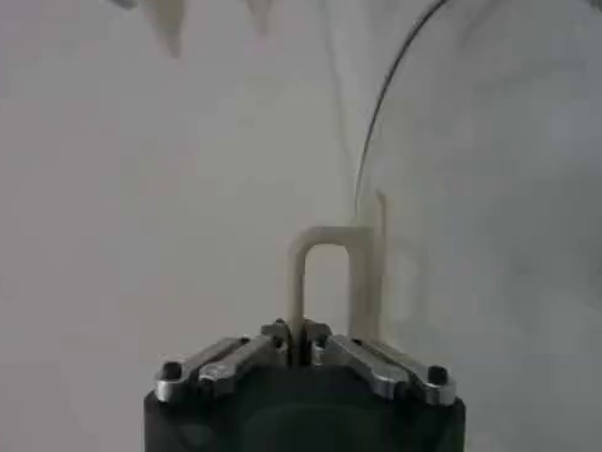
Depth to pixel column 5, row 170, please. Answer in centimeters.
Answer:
51.2
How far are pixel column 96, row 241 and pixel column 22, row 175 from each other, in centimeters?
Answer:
13.2
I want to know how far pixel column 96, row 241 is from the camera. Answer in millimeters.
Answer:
521
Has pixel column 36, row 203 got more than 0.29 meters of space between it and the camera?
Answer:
Yes.
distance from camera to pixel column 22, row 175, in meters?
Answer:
0.514
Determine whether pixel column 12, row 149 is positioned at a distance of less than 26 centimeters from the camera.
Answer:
No.
